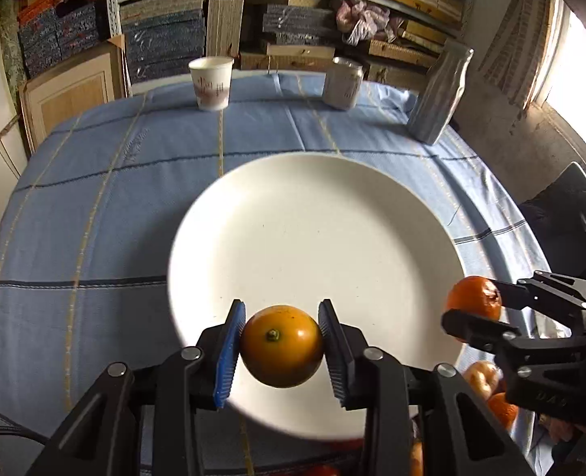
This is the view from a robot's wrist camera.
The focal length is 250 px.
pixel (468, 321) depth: 12 cm.
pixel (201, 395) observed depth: 6 cm.
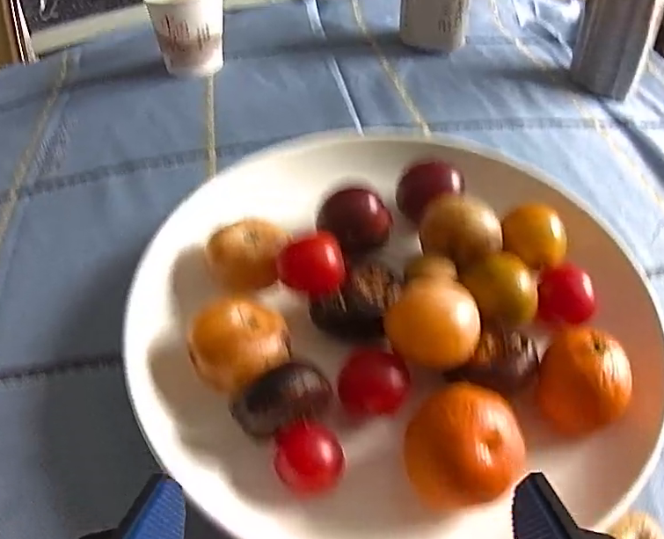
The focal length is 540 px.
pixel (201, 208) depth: 28 cm.
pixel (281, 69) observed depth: 46 cm.
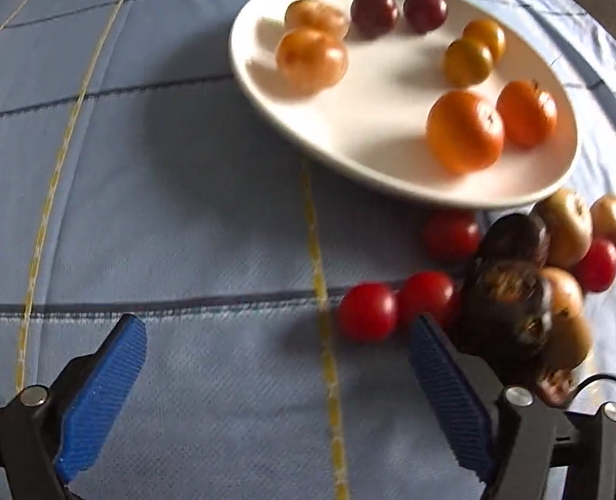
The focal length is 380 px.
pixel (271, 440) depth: 15 cm.
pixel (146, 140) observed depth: 22 cm.
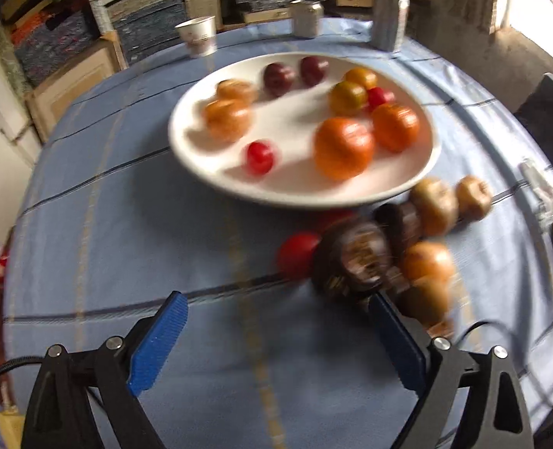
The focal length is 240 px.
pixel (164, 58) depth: 40 cm.
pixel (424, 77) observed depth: 29 cm.
